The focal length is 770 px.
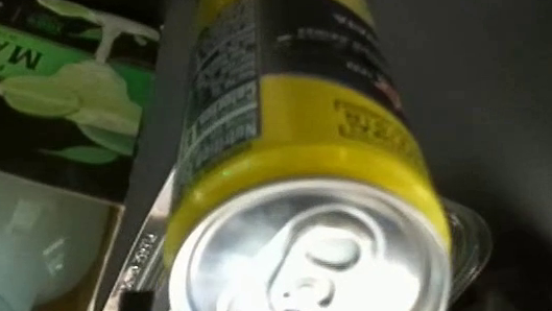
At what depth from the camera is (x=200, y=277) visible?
6.24 inches

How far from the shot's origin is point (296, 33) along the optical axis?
195mm

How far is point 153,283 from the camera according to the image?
1.091ft

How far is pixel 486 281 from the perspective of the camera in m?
0.330

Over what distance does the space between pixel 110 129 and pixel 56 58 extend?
1.50 inches

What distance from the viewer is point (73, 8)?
10.42 inches

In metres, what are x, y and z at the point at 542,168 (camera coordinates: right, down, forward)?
(0.102, 0.006, 0.314)

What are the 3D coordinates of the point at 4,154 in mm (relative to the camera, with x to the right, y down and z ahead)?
(-66, 0, 182)

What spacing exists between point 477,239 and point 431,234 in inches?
7.11

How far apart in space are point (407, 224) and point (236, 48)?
0.068 m

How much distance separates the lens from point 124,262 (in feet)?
1.065

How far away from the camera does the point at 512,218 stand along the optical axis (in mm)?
326

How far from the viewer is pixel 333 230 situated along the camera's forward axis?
15.5 cm

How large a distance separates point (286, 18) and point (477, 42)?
0.107 metres

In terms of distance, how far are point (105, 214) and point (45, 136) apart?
0.026 m

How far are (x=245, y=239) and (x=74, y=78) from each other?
0.315 feet

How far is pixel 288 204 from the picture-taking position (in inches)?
5.97

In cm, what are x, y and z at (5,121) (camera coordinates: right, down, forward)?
(-7.0, -0.9, 19.4)
